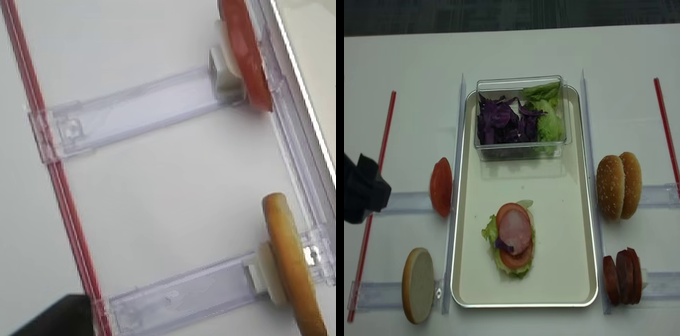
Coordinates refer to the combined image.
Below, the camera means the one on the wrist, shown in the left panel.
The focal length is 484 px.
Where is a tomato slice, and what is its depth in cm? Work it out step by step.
Pixel: (243, 50)
Edge pixels: (234, 58), (258, 51)
Size in the image = sqrt((258 - 234)^2 + (58 - 51)^2) = 25 px
Real size ≈ 1.6 cm
Distance = focal length * real size / size in the image = 484 * 1.6 / 25 = 31.0 cm
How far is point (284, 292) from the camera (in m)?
0.293
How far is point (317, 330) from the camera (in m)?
0.272
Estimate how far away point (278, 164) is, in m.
0.352
